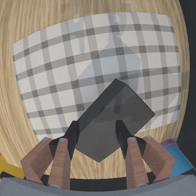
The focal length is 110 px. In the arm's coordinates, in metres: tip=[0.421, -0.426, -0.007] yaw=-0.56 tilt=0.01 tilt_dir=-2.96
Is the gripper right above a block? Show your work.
Block: at (104, 119)
Spot straight below the gripper: (97, 120)
Offset right in the image ≈ 0.009 m
Offset up in the image ≈ 0.002 m
Image right, in the arm's axes = (cos(yaw), sin(yaw)) = (cos(-0.56), sin(-0.56)) = (0.847, -0.531)
Image up, in the arm's axes = (-sin(yaw), cos(yaw)) = (0.531, 0.847)
Move = offset right × image right + offset up × image up = 0.009 × (0.847, -0.531) + 0.002 × (0.531, 0.847) = (0.009, -0.003) m
New position = tip + move = (0.421, -0.426) + (0.009, -0.003) = (0.430, -0.429) m
Length of the move = √(0.009² + (-0.003)²) = 0.009 m
Lined up (within 0.02 m)? 0.009 < 0.02, so yes
